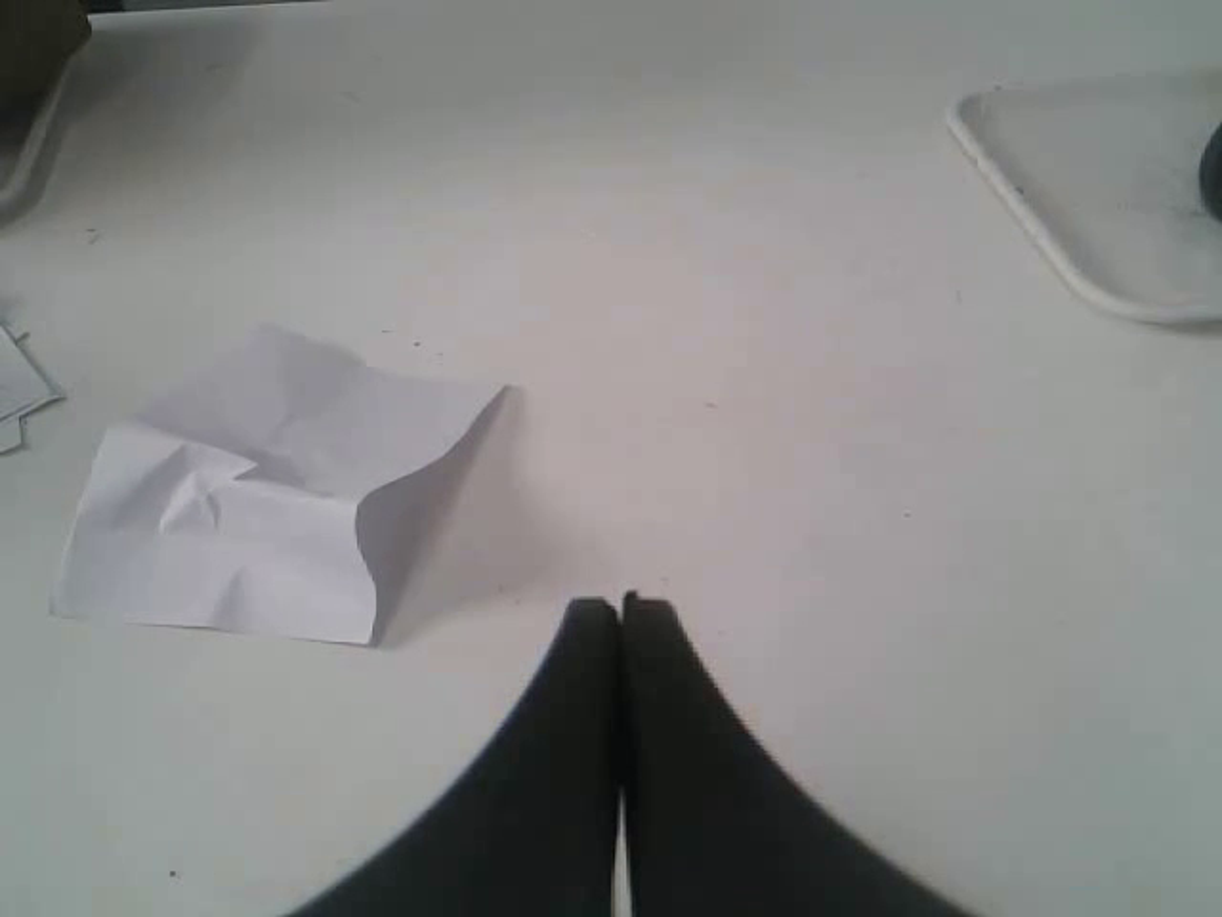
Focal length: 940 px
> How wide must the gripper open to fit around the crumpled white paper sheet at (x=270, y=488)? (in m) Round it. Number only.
0.11
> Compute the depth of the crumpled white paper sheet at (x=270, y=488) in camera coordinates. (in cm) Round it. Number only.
29
